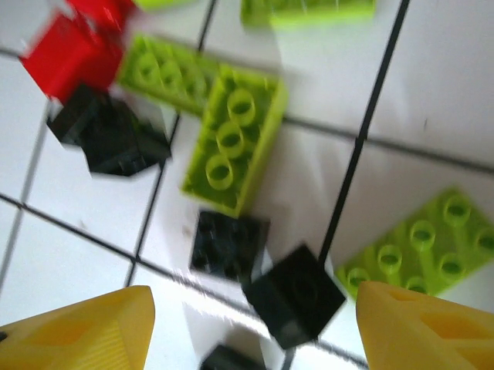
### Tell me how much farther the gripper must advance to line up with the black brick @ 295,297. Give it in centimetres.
2.2

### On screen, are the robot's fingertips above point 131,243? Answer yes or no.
no

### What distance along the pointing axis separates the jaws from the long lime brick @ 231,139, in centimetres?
7.2

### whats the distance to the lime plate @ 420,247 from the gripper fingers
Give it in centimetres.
7.7

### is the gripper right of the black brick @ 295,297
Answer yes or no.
no

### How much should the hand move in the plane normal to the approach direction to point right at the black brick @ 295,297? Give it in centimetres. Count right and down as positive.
1.7, 2.1

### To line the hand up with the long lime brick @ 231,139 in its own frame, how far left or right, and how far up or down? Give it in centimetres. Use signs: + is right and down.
-0.9, -2.8

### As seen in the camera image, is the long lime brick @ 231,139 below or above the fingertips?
above

